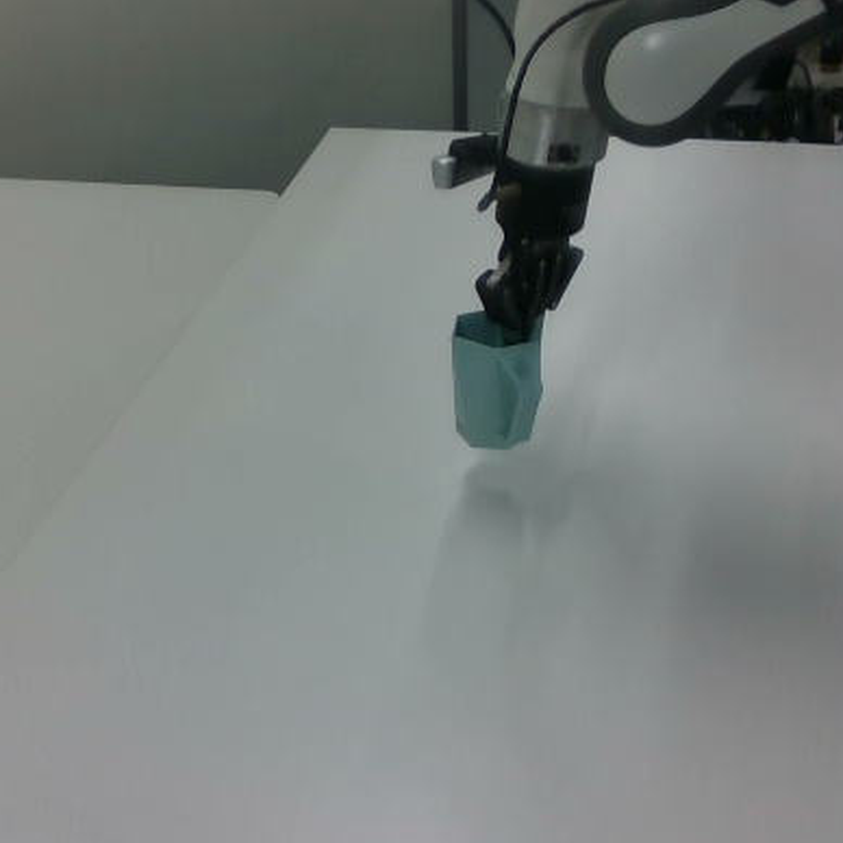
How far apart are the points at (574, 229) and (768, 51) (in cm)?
24.0
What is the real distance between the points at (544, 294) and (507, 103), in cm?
17.4
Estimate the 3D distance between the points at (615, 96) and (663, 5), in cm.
6.5
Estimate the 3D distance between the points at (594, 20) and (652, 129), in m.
0.123
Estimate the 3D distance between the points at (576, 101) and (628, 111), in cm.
11.2
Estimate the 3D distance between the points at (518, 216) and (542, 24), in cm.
15.3
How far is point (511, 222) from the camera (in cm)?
109.3
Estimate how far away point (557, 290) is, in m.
1.164
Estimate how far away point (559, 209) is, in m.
1.072
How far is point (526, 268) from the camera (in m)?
1.111
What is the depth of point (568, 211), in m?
1.076
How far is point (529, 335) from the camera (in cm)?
116.1
